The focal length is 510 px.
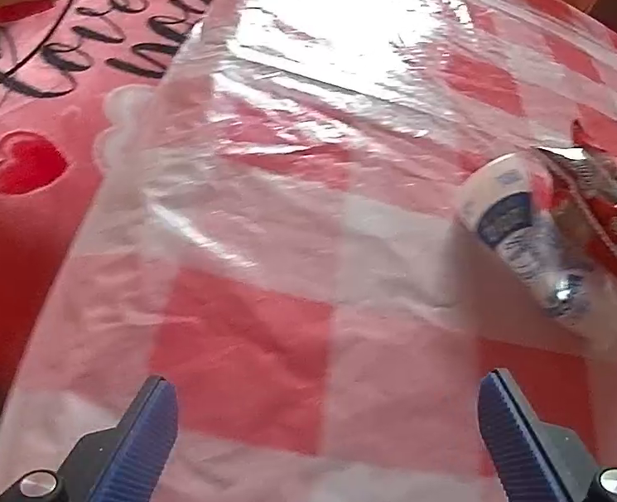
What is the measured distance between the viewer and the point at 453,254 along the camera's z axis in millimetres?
208

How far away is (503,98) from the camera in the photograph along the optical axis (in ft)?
0.985

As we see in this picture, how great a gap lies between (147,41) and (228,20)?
0.155m

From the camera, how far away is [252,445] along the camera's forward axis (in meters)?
0.143

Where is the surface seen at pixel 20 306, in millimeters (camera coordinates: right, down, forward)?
(-165, 32, 257)

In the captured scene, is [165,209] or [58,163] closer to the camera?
[165,209]

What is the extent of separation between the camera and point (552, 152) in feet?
0.671

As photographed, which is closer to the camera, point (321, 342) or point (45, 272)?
point (321, 342)

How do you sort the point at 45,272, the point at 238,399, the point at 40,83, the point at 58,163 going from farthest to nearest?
the point at 40,83 > the point at 58,163 > the point at 45,272 > the point at 238,399

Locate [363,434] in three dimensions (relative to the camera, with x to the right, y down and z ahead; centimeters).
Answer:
(1.7, 5.8, 15.3)

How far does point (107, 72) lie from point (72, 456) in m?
0.347

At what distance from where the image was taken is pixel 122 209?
0.185 meters

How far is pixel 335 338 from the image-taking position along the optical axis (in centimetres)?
17.2

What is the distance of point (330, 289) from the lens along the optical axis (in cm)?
18.3

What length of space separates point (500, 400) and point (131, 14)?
0.459 m

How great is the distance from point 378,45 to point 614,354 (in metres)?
0.223

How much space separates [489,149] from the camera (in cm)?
26.1

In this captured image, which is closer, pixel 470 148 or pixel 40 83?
pixel 470 148

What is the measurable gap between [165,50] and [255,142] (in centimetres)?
23.5

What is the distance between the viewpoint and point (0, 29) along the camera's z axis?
0.378m

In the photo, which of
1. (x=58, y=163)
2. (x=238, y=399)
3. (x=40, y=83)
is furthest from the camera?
(x=40, y=83)

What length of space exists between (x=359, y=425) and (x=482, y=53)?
0.288 meters

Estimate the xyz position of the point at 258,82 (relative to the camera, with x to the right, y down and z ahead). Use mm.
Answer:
(-25, -84, 244)
